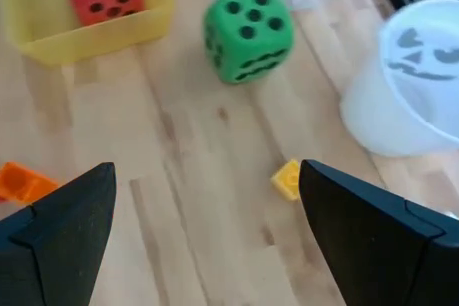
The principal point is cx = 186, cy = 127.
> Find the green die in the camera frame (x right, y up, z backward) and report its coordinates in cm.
6.5, 10.6, -33.5
